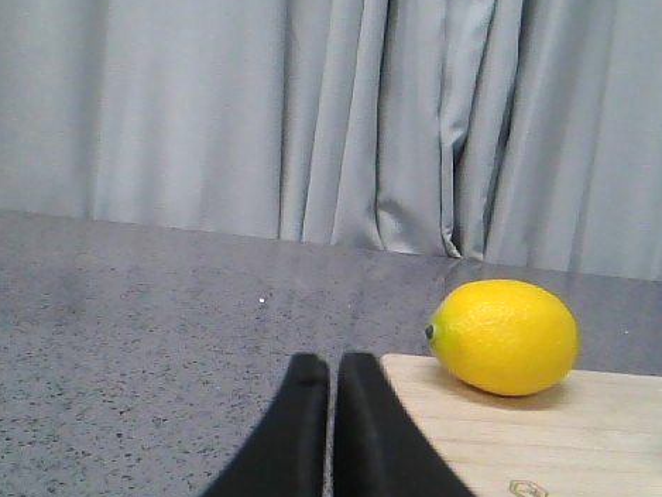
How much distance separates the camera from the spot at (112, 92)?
72.6 centimeters.
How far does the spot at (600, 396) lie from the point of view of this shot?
42.8 centimeters.
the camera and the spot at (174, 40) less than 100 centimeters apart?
Yes.
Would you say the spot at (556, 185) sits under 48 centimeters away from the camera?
No.
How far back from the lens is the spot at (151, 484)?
31.7 centimeters.
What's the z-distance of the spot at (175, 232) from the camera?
72.8 centimeters.
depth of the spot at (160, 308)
51.6 centimeters.
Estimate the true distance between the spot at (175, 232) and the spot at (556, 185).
43.2 centimeters.
